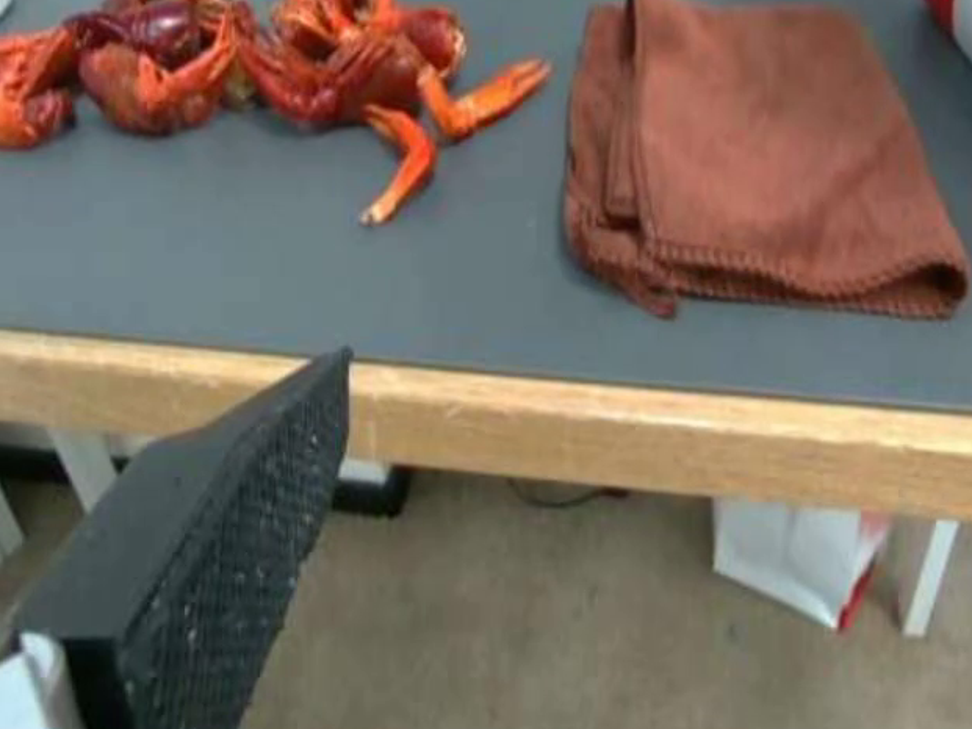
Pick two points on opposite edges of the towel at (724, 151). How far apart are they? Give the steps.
True size ≈ 14.6 cm
Edges: (567, 151), (926, 153)
Size in the image = √((926 − 567)² + (153 − 151)²) = 359 px
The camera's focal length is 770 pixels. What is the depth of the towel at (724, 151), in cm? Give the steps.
Distance from the camera = focal length × true size / size in the image = 770 × 14.6 / 359 = 31.3 cm
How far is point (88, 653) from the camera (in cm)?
6.9
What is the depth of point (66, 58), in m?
0.367
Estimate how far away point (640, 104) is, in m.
0.323
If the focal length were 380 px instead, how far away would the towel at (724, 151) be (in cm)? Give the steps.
Distance from the camera = focal length × true size / size in the image = 380 × 14.6 / 359 = 15.5 cm
